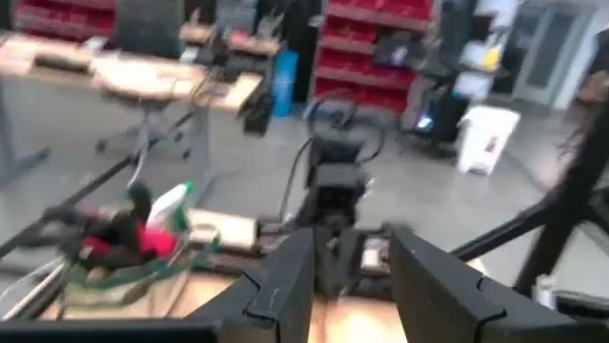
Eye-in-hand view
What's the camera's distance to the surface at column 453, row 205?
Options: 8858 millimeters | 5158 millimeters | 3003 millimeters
3003 millimeters

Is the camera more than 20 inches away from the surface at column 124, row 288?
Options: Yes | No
No

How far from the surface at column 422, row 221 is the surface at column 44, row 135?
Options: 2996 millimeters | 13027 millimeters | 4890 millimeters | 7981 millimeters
2996 millimeters

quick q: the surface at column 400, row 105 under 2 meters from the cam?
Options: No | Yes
No

